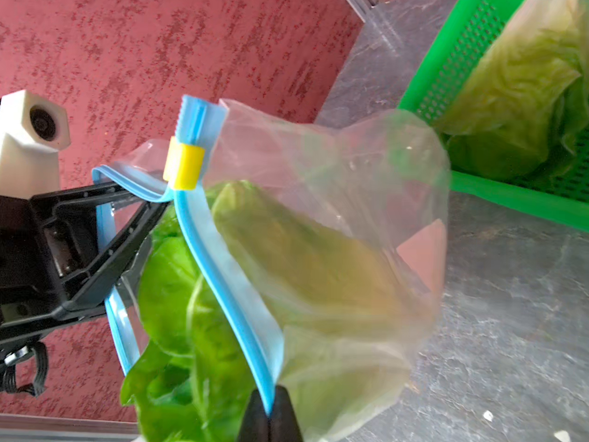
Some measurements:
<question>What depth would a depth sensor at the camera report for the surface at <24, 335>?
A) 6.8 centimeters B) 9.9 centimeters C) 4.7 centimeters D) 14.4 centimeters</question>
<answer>D</answer>
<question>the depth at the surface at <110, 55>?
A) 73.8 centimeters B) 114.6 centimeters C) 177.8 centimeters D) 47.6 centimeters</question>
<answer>D</answer>
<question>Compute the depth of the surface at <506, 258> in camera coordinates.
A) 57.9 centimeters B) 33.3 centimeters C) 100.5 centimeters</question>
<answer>B</answer>
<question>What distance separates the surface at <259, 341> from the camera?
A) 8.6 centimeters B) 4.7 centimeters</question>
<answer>A</answer>
